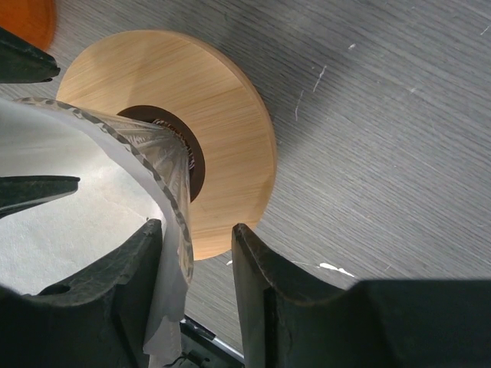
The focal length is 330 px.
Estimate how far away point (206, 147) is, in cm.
15.0
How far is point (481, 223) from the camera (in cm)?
21.2
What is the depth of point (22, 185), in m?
0.11
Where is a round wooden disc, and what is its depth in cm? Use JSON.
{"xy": [153, 68], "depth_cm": 14.3}
